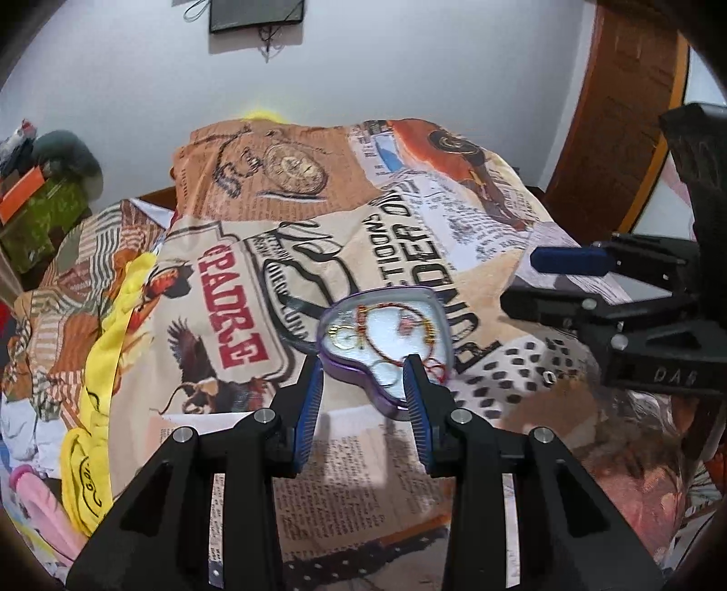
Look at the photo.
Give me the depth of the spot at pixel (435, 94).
around 46.8 inches
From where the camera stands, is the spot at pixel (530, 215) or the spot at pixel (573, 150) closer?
the spot at pixel (530, 215)
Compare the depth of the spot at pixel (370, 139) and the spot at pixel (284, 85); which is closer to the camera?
the spot at pixel (370, 139)
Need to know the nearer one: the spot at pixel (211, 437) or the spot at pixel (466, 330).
the spot at pixel (211, 437)
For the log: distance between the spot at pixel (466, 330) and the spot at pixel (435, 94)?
around 58.4 inches
